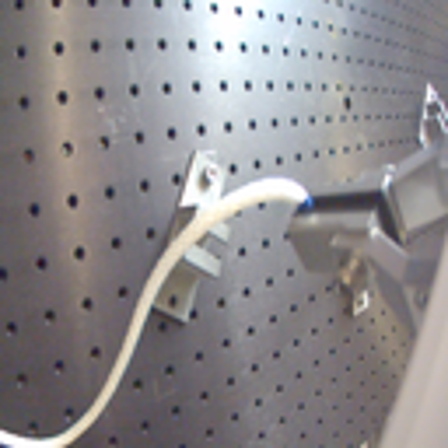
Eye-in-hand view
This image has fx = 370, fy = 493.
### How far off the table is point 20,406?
about 0.0 cm

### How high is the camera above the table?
about 22.8 cm

